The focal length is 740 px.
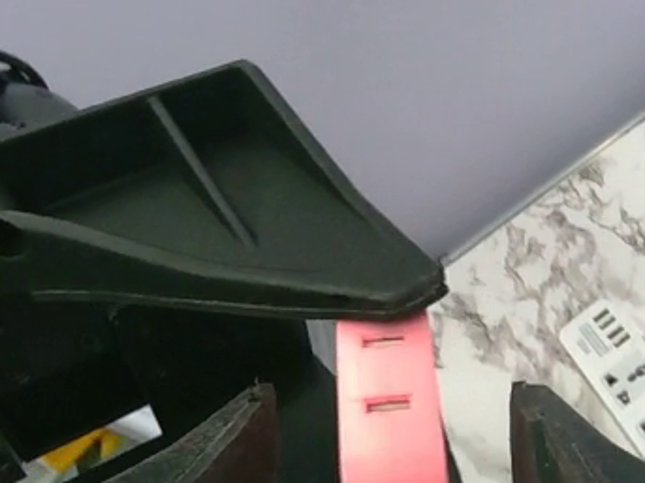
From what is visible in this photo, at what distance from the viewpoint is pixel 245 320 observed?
0.683ft

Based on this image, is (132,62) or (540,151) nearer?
(132,62)

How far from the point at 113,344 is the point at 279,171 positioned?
0.240 feet

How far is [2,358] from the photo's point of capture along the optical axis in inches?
7.17

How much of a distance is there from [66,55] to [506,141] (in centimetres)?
40.6

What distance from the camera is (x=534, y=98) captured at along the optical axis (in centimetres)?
71.7

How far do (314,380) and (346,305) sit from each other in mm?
91

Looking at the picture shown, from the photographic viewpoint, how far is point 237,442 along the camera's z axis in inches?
4.48

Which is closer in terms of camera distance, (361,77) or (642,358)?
(642,358)

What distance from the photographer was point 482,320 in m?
0.659

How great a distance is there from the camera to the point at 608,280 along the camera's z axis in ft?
1.921

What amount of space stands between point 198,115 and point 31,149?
1.37 inches

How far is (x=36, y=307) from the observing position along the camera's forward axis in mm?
181

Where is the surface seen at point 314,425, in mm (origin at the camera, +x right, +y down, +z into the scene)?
(-2, 50, 198)

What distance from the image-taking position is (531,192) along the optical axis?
0.771 metres

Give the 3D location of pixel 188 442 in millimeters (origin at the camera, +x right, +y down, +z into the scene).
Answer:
(-20, 30, 112)

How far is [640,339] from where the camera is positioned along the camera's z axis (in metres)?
0.492

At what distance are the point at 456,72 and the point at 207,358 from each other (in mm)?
546

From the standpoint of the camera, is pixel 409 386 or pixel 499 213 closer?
pixel 409 386

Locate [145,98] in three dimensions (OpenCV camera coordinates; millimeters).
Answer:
(-37, -30, 165)

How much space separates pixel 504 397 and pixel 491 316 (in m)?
0.092

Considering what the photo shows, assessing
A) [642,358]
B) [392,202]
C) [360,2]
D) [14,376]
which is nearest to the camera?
[14,376]

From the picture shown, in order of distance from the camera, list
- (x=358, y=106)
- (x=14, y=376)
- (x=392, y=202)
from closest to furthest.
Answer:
1. (x=14, y=376)
2. (x=358, y=106)
3. (x=392, y=202)
